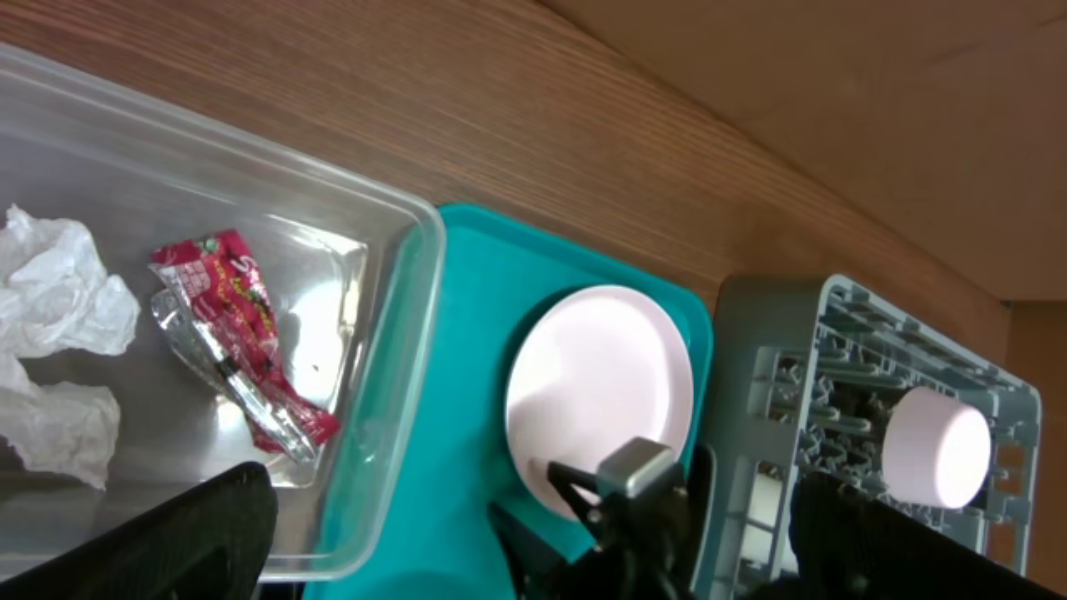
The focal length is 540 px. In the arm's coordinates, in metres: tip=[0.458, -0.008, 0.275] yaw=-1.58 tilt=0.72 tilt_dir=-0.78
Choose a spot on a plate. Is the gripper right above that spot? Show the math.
Plate: at (602, 372)
Going straight down, the gripper lands at: (296, 366)
Error right in the image ~ 0.241 m
Error up in the image ~ -0.014 m
Image right, in the arm's axes = (cos(yaw), sin(yaw)) = (cos(-1.58), sin(-1.58)) = (-0.009, -1.000)
Image up, in the arm's axes = (-sin(yaw), cos(yaw)) = (1.000, -0.009)
Move = error right * image right + error up * image up = 0.241 * (-0.009, -1.000) + (-0.014) * (1.000, -0.009) = (-0.016, -0.241) m
Goal = tip + move = (0.458, -0.008) + (-0.016, -0.241) = (0.442, -0.249) m
Distance to move = sqrt((-0.016)**2 + (-0.241)**2) = 0.242 m
Lined up (within 0.02 m)? 0.242 >= 0.02, so no
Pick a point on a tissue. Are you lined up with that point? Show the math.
Tissue: at (69, 307)
Going straight down, the gripper lands at: (296, 366)
Error right in the image ~ -0.106 m
Error up in the image ~ 0.034 m
Image right, in the arm's axes = (cos(yaw), sin(yaw)) = (cos(-1.58), sin(-1.58)) = (-0.009, -1.000)
Image up, in the arm's axes = (-sin(yaw), cos(yaw)) = (1.000, -0.009)
Move = error right * image right + error up * image up = -0.106 * (-0.009, -1.000) + 0.034 * (1.000, -0.009) = (0.035, 0.106) m
Goal = tip + move = (0.458, -0.008) + (0.035, 0.106) = (0.493, 0.098) m
Distance to move = sqrt(0.035**2 + 0.106**2) = 0.112 m
Lined up (within 0.02 m)? 0.112 >= 0.02, so no
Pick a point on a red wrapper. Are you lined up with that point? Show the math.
Red wrapper: at (205, 267)
Going straight down, the gripper lands at: (296, 366)
Error right in the image ~ -0.050 m
Error up in the image ~ 0.056 m
Image right, in the arm's axes = (cos(yaw), sin(yaw)) = (cos(-1.58), sin(-1.58)) = (-0.009, -1.000)
Image up, in the arm's axes = (-sin(yaw), cos(yaw)) = (1.000, -0.009)
Move = error right * image right + error up * image up = -0.050 * (-0.009, -1.000) + 0.056 * (1.000, -0.009) = (0.056, 0.049) m
Goal = tip + move = (0.458, -0.008) + (0.056, 0.049) = (0.514, 0.041) m
Distance to move = sqrt(0.056**2 + 0.049**2) = 0.074 m
Lined up (within 0.02 m)? 0.074 >= 0.02, so no
